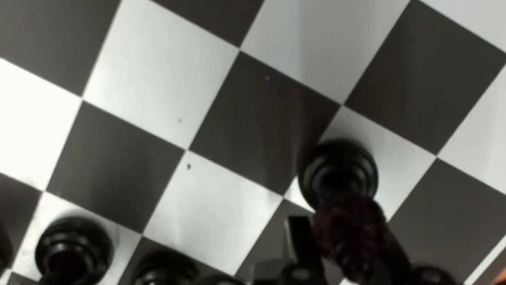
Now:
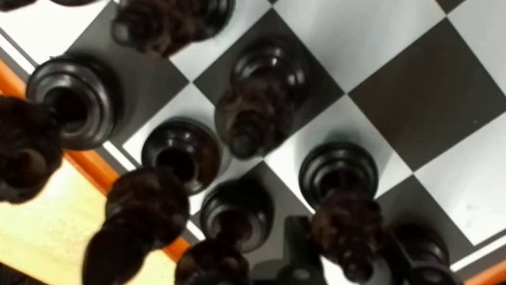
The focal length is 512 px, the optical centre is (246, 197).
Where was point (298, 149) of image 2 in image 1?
out of view
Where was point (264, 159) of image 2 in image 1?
out of view
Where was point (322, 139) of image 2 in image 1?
out of view
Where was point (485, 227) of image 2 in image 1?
out of view
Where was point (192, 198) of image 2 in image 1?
out of view
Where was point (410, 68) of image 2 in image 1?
[274, 242]
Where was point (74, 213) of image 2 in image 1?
out of view
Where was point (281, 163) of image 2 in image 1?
out of view
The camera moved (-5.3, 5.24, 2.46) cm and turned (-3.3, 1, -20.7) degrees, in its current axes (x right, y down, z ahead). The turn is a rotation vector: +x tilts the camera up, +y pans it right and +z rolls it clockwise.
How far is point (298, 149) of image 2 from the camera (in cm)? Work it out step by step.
Same point in image 1: out of view, so can't triangulate
Depth by eye ≈ 19.5 cm
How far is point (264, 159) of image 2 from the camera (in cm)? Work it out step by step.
Same point in image 1: out of view, so can't triangulate
Depth by eye ≈ 20.0 cm
